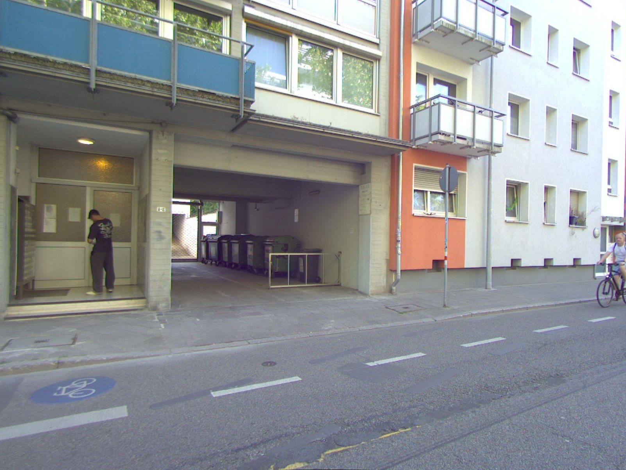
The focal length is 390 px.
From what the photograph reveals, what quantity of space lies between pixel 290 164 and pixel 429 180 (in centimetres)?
427

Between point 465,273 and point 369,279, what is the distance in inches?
148

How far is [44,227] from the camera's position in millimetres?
8844

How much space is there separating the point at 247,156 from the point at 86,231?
364 centimetres

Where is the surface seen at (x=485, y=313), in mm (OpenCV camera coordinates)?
(3764, 1642, 8224)

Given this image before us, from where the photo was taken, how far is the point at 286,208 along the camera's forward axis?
49.0ft

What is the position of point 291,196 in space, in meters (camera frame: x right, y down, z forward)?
(-0.80, -1.38, 14.57)

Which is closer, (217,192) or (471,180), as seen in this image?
(471,180)

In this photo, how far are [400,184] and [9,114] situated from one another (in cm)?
828

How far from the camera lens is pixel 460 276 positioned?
11.7 metres

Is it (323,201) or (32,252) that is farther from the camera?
(323,201)

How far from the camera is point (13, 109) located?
658 centimetres

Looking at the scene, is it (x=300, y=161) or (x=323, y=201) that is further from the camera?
(x=323, y=201)

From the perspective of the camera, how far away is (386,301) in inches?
357

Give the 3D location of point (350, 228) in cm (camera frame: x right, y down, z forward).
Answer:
(110, -17, 1107)

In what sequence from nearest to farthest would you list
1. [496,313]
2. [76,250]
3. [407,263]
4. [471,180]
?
[496,313] < [76,250] < [407,263] < [471,180]

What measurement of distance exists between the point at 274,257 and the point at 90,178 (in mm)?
5906

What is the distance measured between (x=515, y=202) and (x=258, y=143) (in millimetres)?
9520

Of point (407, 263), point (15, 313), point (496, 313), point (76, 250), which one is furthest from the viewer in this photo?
point (407, 263)

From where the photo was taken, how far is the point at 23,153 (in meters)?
8.51

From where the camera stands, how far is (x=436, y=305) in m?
8.62

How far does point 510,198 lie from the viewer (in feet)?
43.9

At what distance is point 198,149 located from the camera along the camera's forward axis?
8512mm
